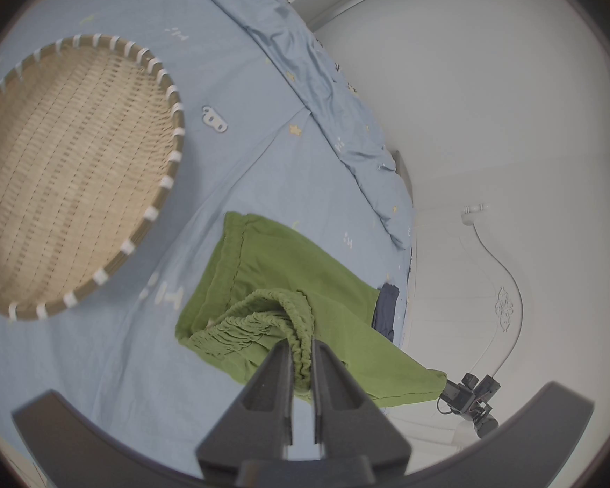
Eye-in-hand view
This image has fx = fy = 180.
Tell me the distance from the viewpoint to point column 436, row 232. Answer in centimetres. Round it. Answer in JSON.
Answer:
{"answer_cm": 108}
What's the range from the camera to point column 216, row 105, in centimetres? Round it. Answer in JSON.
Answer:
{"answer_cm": 23}
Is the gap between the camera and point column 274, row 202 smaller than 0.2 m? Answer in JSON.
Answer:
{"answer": false}
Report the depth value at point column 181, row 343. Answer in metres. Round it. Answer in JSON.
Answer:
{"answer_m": 0.17}
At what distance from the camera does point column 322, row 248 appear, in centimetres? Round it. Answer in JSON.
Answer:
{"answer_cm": 39}
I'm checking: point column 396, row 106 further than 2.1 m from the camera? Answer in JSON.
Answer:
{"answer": false}
